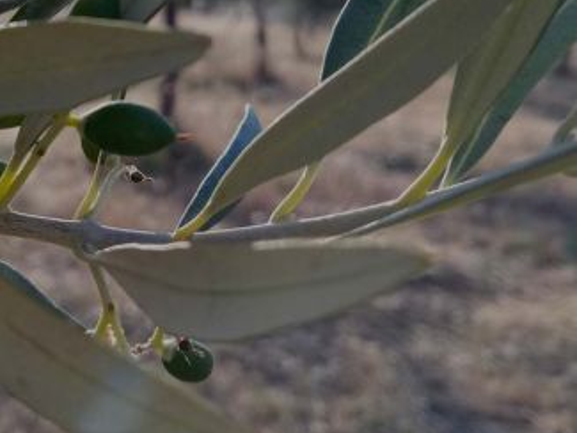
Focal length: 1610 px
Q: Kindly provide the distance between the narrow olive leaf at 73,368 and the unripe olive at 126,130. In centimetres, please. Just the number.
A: 4.0
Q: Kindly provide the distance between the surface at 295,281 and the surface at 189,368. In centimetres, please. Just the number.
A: 8.2
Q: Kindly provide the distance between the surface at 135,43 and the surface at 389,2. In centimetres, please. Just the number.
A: 8.5
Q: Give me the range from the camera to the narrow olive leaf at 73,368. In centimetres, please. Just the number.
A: 19.6
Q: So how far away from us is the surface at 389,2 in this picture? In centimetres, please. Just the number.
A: 25.9
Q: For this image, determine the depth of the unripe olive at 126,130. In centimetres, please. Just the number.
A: 22.4
